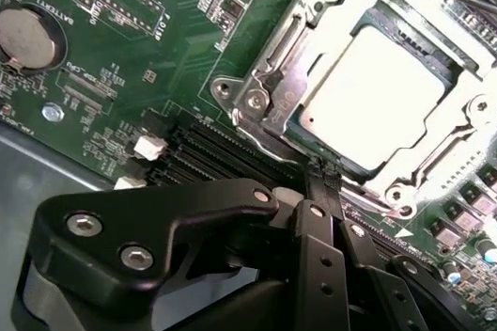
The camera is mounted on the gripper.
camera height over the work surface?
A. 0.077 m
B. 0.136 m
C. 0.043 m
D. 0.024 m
B. 0.136 m

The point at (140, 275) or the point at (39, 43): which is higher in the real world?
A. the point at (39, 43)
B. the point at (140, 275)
B. the point at (140, 275)

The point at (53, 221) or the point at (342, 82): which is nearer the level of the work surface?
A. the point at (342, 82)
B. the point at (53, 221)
A. the point at (342, 82)

